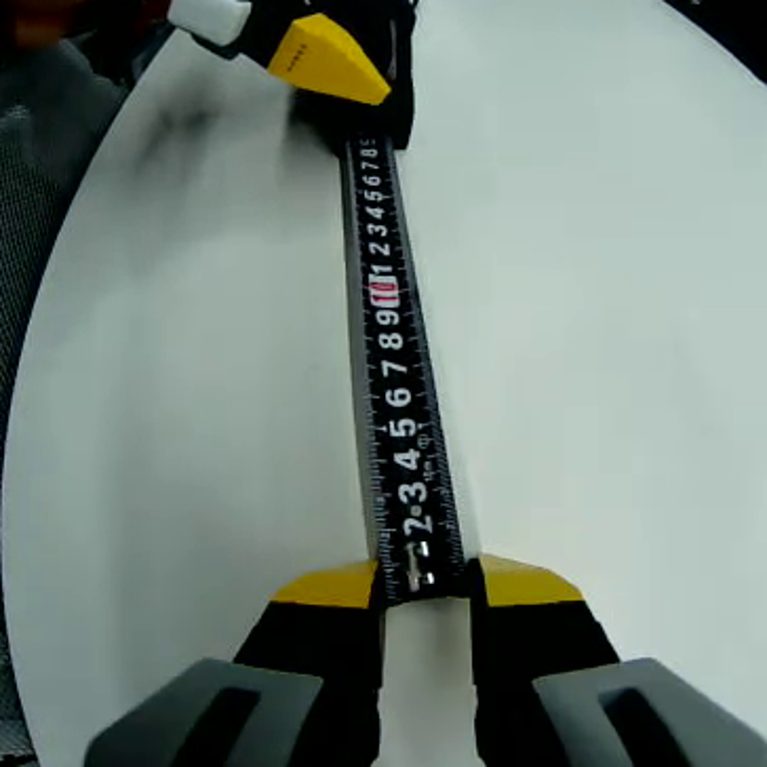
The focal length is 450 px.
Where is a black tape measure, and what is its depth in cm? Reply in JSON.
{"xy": [407, 477], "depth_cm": 12.4}
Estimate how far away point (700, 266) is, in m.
0.17
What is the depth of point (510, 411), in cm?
14.7
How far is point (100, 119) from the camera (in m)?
0.25
